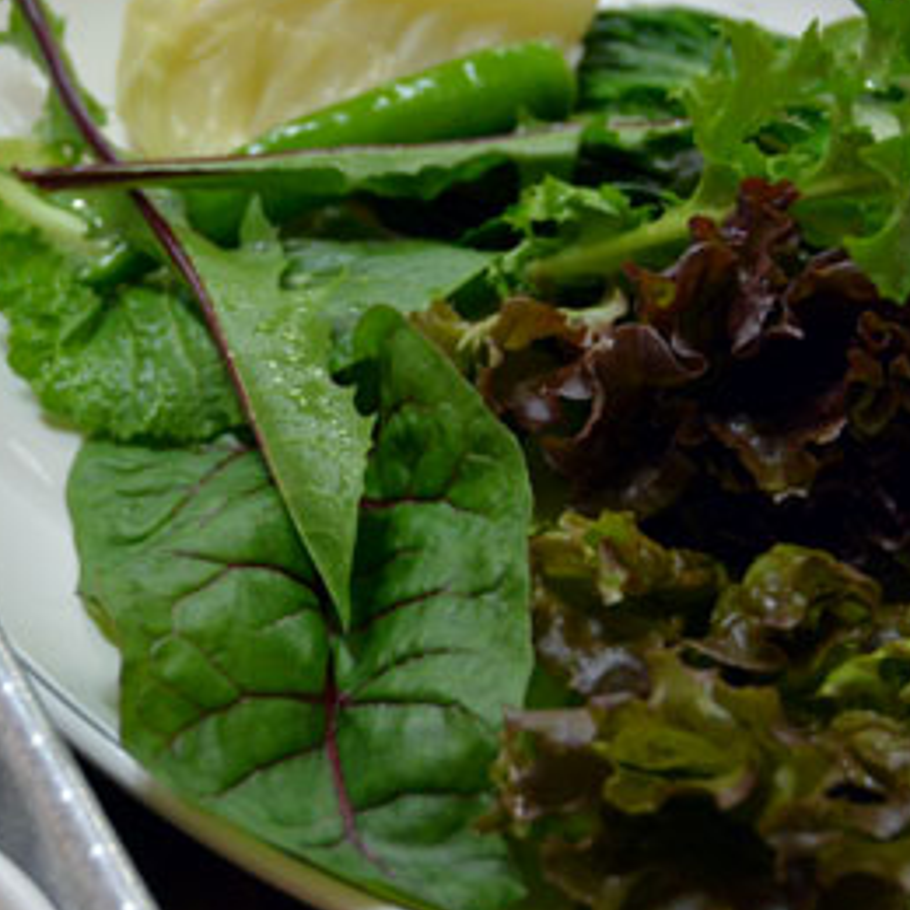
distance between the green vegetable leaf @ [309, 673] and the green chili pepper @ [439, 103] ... 0.189 meters.
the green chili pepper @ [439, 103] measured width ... 0.017 meters.
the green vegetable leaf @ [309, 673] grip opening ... 0.086 meters.
